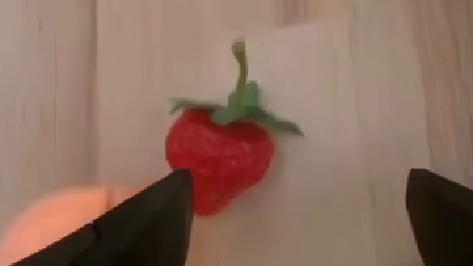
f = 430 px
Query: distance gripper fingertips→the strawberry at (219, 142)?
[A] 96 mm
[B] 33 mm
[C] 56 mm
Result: [B]
